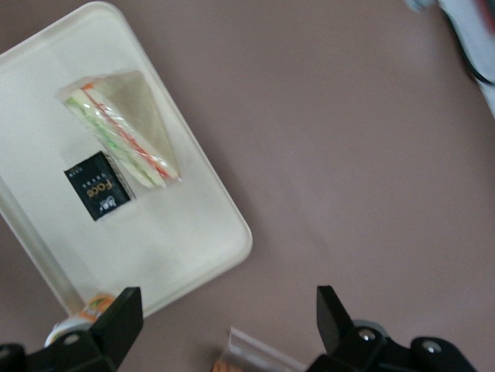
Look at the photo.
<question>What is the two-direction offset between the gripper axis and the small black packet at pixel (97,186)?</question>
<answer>To line the gripper up with the small black packet at pixel (97,186) in its own frame, it should move 181 millimeters to the left and 26 millimeters up.</answer>
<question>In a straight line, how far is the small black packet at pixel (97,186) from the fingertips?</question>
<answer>The small black packet at pixel (97,186) is 282 millimeters away.</answer>
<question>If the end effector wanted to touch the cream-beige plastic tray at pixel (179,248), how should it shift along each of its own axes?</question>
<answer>The fingertips will meet the cream-beige plastic tray at pixel (179,248) after a gripper-frame move of 89 millimeters to the left, 62 millimeters down and 241 millimeters forward.</answer>
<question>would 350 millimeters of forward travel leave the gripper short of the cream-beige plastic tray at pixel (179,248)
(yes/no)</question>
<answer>no</answer>
